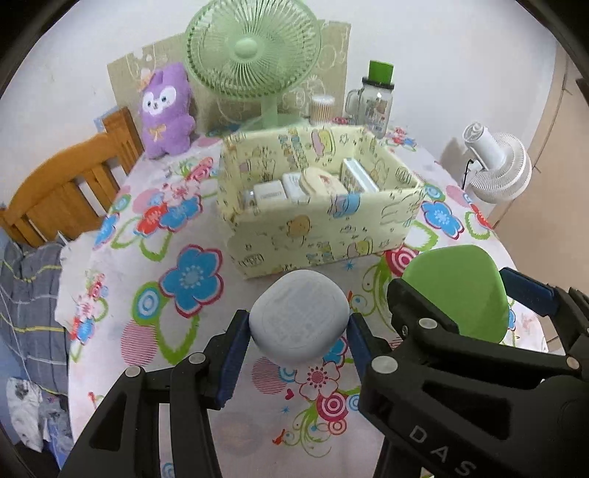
Query: Would you mind estimating how wide the rounded grey case at (x=299, y=317) is?
A) 5 cm B) 8 cm
Result: A) 5 cm
Query: closer one? the cotton-swab tub at (x=322, y=109) / the rounded grey case at (x=299, y=317)
A) the cotton-swab tub B) the rounded grey case
Result: B) the rounded grey case
Query: What depth does the camera see the green lid at (x=381, y=72) at?
A) 104 cm B) 32 cm C) 58 cm D) 18 cm
Result: B) 32 cm
Query: Of the yellow patterned box at (x=320, y=235) and the purple plush toy at (x=166, y=110), which has the smaller depth?
A) the yellow patterned box B) the purple plush toy
Result: A) the yellow patterned box
